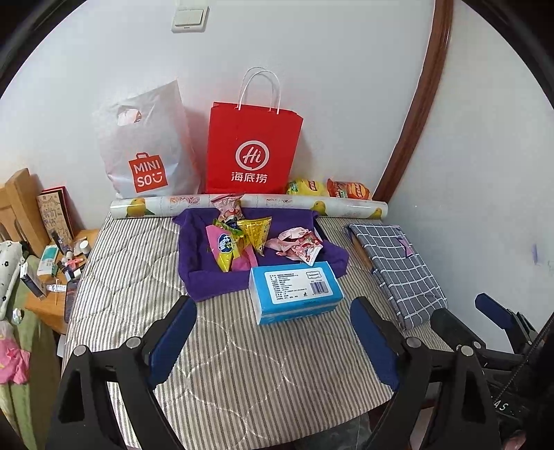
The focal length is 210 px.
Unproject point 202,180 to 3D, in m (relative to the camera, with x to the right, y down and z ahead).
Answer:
(-0.211, -0.180, 0.598)

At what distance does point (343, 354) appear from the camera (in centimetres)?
33.1

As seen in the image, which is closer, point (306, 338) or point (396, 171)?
point (306, 338)

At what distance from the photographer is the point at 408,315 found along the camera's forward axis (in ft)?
1.257

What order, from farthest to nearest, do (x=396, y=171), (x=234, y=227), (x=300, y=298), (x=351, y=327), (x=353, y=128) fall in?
1. (x=396, y=171)
2. (x=353, y=128)
3. (x=234, y=227)
4. (x=351, y=327)
5. (x=300, y=298)

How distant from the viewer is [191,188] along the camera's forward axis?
528 millimetres

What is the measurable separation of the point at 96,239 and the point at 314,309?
52.7 cm

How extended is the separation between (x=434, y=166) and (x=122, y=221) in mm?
995

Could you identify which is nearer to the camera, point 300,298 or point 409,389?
point 409,389

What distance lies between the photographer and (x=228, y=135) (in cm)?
45.1

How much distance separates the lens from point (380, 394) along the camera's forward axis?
0.275 meters

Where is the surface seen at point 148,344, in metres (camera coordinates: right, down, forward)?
(-0.051, 0.042, 0.068)

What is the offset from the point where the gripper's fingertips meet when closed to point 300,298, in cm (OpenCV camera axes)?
(4.6, 6.1, 21.1)

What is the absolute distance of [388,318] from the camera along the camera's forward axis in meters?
0.403

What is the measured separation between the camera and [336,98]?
0.526 meters

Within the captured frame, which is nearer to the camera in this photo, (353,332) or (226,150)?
(353,332)

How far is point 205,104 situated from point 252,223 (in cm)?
36.1

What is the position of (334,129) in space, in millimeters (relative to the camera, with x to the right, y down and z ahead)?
(201, -360, 606)

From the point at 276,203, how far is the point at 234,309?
0.302m

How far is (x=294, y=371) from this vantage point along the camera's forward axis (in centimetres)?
29.7

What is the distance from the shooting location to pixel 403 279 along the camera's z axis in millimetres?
469

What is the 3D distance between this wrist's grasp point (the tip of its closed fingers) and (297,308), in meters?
0.229

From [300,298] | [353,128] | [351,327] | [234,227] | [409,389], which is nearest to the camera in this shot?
[409,389]

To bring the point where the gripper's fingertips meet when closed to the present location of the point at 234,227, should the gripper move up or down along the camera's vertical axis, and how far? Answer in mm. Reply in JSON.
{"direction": "up", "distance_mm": 61}

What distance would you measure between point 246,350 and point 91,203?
0.727m

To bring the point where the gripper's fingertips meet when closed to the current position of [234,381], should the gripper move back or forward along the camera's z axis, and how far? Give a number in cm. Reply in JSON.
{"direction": "forward", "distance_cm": 13.7}

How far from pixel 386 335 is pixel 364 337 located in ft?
0.052
